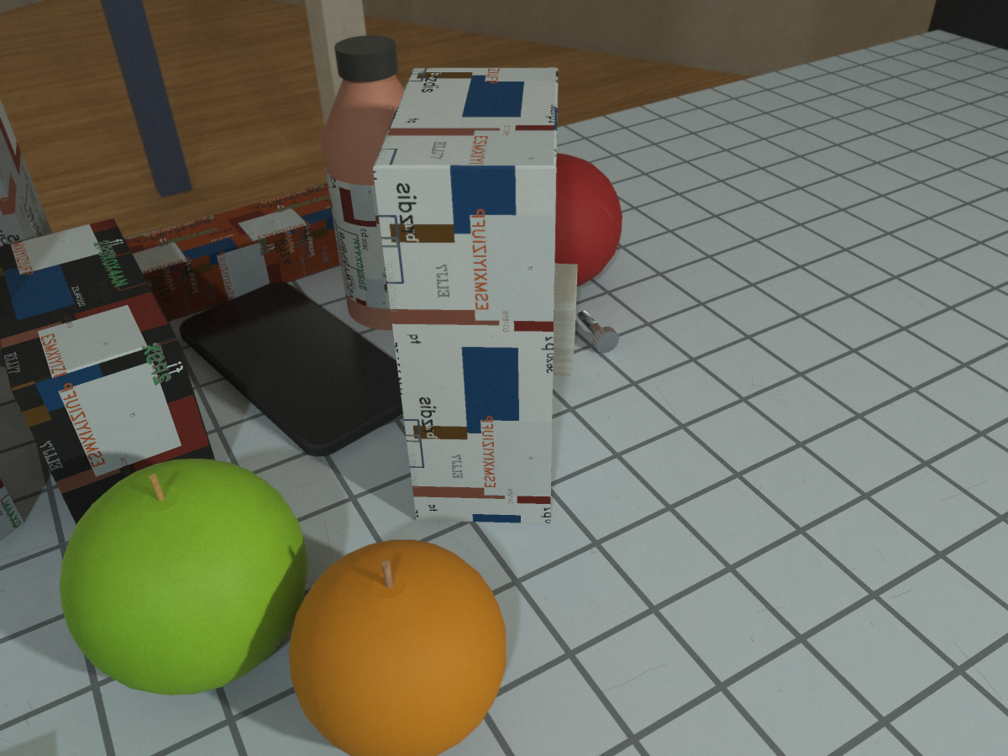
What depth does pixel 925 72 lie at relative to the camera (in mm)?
806

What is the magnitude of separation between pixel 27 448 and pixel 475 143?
0.28m

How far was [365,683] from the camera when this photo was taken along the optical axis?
258 mm

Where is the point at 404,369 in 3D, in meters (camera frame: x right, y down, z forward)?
(-0.038, -0.003, 0.329)

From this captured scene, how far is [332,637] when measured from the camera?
0.867ft

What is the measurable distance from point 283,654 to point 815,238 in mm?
423

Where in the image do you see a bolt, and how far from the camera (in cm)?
[601, 335], 46.7 cm

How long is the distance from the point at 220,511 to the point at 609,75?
2.97 meters

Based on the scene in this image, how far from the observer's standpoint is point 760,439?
0.42 meters

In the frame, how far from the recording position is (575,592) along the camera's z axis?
35.0 centimetres

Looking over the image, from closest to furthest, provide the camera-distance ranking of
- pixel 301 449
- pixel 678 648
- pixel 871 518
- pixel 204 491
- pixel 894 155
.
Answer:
pixel 204 491, pixel 678 648, pixel 871 518, pixel 301 449, pixel 894 155

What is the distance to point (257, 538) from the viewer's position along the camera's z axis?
11.49 inches

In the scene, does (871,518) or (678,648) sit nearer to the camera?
(678,648)

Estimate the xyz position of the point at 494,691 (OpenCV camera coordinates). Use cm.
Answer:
(-0.3, 10.2, 28.0)

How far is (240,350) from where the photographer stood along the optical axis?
0.47 m

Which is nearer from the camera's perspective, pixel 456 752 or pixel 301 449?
pixel 456 752

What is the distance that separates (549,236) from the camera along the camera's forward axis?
29.1 cm

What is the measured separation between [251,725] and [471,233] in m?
0.19
